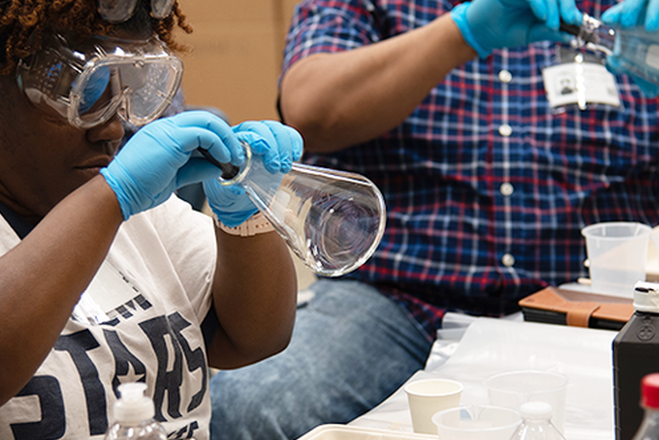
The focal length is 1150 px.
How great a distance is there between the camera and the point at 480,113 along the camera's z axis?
2.31m

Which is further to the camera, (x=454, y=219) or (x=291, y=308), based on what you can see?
(x=454, y=219)

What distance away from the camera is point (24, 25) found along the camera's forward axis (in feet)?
3.96

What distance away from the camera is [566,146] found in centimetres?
229

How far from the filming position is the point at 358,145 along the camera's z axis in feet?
7.68

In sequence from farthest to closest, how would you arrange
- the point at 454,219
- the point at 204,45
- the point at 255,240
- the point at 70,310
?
the point at 204,45 → the point at 454,219 → the point at 255,240 → the point at 70,310

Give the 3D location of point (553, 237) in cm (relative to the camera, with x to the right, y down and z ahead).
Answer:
(44, 4, 227)

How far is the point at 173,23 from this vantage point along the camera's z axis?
140 centimetres

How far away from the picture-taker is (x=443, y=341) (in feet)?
5.54

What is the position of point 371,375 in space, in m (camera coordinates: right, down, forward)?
(0.08, 0.28, 2.10)

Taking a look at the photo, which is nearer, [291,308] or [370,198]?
[370,198]

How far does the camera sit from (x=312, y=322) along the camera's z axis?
216 centimetres

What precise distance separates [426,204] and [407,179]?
66mm

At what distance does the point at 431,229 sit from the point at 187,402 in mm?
979

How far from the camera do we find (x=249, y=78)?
5124mm

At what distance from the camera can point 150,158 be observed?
117cm

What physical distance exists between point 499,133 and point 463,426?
51.2 inches

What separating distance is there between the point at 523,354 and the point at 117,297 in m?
0.55

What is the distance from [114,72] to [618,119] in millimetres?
1326

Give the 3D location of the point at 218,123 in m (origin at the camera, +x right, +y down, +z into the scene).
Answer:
(-0.12, -0.10, 1.23)

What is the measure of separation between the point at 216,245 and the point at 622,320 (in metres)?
0.59

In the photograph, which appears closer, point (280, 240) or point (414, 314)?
point (280, 240)

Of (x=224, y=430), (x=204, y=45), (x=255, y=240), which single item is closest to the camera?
(x=255, y=240)
